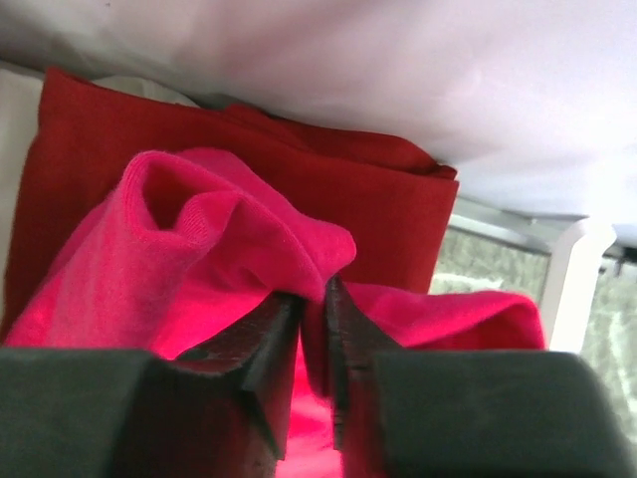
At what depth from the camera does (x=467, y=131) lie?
0.592 feet

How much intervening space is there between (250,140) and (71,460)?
0.553 ft

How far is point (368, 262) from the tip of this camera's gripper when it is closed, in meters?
0.07

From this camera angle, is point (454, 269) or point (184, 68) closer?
point (184, 68)

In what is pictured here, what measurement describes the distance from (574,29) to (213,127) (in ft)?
0.46

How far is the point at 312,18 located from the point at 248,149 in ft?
0.27

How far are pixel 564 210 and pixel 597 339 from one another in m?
0.13

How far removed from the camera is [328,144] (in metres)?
0.21

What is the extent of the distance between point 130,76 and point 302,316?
0.15m

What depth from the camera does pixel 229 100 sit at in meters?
0.20

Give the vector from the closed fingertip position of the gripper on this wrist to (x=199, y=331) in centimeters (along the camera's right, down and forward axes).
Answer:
(-4.5, 1.9, 0.5)

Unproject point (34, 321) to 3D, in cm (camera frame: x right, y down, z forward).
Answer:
(-11.3, 3.3, 15.0)

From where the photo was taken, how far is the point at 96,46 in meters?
0.16

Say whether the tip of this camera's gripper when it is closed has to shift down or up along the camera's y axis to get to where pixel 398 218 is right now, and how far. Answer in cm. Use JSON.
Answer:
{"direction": "up", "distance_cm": 2.9}

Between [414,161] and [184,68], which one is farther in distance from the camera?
[414,161]

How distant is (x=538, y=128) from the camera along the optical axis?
0.16 metres

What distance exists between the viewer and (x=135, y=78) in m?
0.19

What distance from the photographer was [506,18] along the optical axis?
9.9 cm

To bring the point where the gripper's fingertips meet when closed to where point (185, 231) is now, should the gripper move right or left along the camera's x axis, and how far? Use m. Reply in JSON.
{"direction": "left", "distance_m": 0.036}

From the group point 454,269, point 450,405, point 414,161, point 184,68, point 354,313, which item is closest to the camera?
point 450,405

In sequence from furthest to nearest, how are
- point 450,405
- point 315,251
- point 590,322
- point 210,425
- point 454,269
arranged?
point 590,322, point 454,269, point 315,251, point 210,425, point 450,405

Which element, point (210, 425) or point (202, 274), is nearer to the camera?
point (210, 425)

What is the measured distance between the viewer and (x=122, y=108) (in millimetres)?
168

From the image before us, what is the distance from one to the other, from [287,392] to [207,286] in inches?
2.24

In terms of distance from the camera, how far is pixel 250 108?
195mm

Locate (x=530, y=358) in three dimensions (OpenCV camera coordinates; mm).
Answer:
(18, 10, 34)

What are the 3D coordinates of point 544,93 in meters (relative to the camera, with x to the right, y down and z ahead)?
(0.074, -0.049, 0.131)
